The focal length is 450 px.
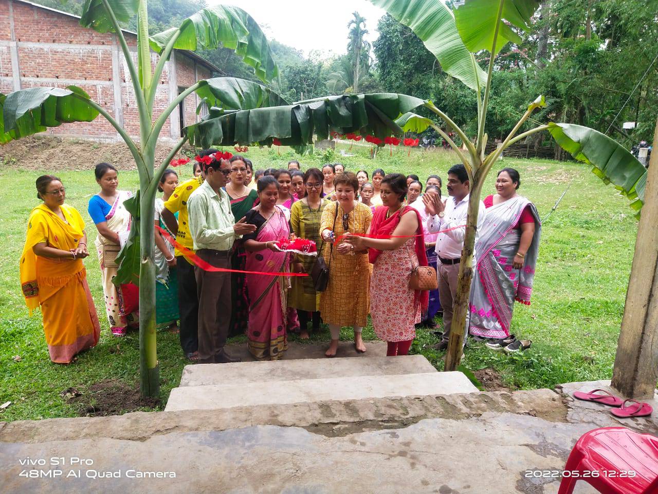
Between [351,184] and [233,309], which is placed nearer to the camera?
[351,184]

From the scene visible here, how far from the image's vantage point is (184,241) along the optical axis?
4.46 m

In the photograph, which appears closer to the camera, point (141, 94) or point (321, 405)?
point (321, 405)

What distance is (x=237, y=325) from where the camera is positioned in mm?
5070

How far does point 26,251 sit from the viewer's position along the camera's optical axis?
13.8ft

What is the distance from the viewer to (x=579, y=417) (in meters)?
2.76

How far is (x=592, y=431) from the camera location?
175 centimetres

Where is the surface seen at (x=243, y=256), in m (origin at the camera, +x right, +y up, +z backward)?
(-0.87, -0.09, -4.60)

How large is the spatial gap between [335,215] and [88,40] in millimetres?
16590

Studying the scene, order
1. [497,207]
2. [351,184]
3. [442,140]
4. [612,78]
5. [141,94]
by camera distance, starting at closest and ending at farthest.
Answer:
[141,94]
[351,184]
[497,207]
[612,78]
[442,140]

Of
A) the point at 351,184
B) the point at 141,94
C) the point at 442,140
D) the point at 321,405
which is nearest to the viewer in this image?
the point at 321,405

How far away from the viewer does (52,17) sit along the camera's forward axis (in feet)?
52.6

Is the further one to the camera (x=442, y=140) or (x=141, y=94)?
(x=442, y=140)

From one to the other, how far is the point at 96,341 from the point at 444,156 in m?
15.5

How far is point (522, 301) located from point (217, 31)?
417 cm

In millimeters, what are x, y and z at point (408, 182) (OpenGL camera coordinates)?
(977, 782, -5520)

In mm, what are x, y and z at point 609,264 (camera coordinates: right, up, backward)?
(4831, -305, -7766)

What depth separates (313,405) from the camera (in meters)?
2.73

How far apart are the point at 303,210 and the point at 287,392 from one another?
2102 mm

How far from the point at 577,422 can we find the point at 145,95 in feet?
12.3

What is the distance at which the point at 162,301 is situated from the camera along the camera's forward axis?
196 inches

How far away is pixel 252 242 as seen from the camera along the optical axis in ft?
13.5

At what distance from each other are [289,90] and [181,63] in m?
14.5
